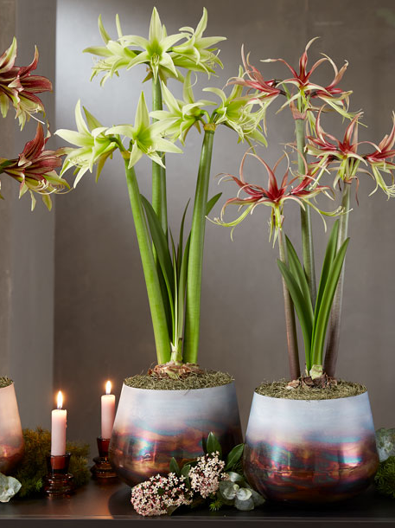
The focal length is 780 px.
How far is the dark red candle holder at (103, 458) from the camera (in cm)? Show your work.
Edges: (97, 437), (105, 481)
Actual size ≈ 6.8 cm
Size in pixels = √((105 − 97)² + (481 − 437)²) = 45 px
Depth = focal length × actual size / size in pixels = 780 × 6.8 / 45 = 117.9 cm
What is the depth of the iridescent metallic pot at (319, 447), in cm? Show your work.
Edges: (244, 450), (377, 450)
Actual size ≈ 16.8 cm
Size in pixels = 377 − 244 = 133 px
Depth = focal length × actual size / size in pixels = 780 × 16.8 / 133 = 98.5 cm
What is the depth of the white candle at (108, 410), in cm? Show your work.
Edges: (108, 380), (108, 439)
Actual size ≈ 9.4 cm
Size in pixels = 439 − 380 = 59 px
Depth = focal length × actual size / size in pixels = 780 × 9.4 / 59 = 124.3 cm
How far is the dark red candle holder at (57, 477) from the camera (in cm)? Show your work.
Edges: (58, 455), (58, 496)
Actual size ≈ 5.9 cm
Size in pixels = 496 − 455 = 41 px
Depth = focal length × actual size / size in pixels = 780 × 5.9 / 41 = 112.2 cm
